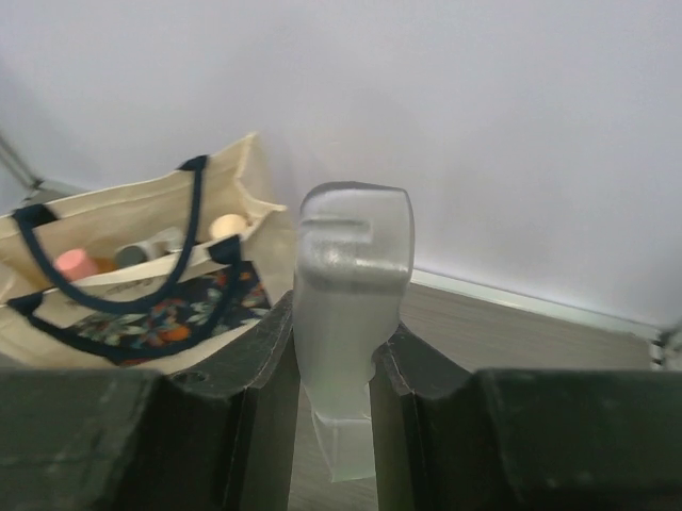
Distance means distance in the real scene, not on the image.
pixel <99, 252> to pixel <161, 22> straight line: 11.1 inches
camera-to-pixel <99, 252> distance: 20.0 inches
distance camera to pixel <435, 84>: 17.0 inches
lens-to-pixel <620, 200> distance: 18.3 inches
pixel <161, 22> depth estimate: 18.8 inches
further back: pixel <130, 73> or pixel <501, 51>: Pixel <130, 73>
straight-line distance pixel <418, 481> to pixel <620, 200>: 20.1 inches
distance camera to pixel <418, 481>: 2.4 inches
